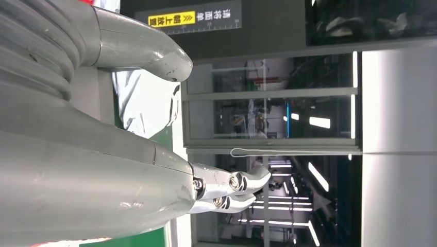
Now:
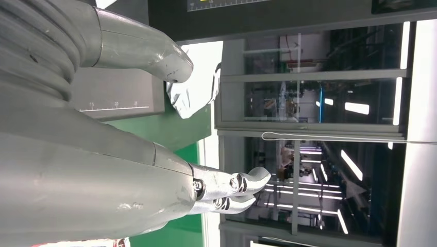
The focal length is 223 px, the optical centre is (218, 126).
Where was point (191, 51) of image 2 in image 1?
[144, 75]
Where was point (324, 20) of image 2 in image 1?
[266, 50]
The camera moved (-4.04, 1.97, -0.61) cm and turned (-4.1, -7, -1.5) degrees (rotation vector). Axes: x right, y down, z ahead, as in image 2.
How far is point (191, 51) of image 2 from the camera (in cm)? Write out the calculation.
Same point in image 1: (144, 75)
Lens distortion: small
Without the rotation = (144, 75) rotated by (4.1, 7, 1.5) degrees = (174, 58)
Parallax in x = 174 - 191 = -17 px
Pixels from centre = 174 - 218 = -44 px
Depth = (focal length * move right - pixels from centre * move ahead) / parallax = (223 * (-4.04) - (-44) * (-0.61)) / (-17) = (-900.92 - 26.84) / (-17) = -927.76 / (-17) = 54.6 cm
